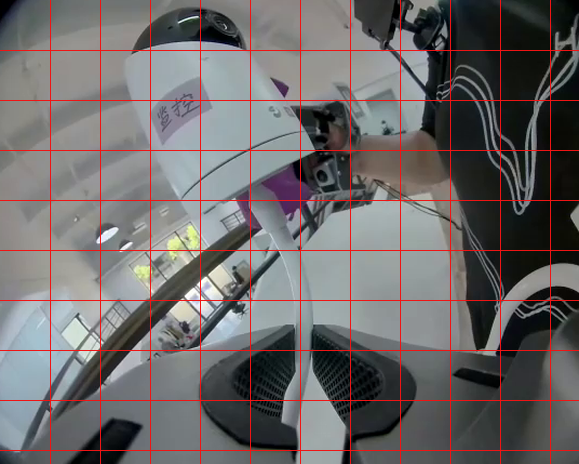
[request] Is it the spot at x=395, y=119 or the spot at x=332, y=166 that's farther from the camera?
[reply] spot at x=395, y=119
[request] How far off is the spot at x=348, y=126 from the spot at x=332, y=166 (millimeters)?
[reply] 54
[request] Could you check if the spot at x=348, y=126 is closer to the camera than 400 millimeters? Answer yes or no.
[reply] Yes
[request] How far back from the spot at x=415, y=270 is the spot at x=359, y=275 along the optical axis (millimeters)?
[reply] 114
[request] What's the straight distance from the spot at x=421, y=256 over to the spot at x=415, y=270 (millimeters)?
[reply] 60
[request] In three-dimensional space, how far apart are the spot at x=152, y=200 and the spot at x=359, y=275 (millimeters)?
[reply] 6787
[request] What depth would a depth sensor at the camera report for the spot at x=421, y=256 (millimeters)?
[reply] 391
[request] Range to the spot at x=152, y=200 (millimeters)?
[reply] 4881
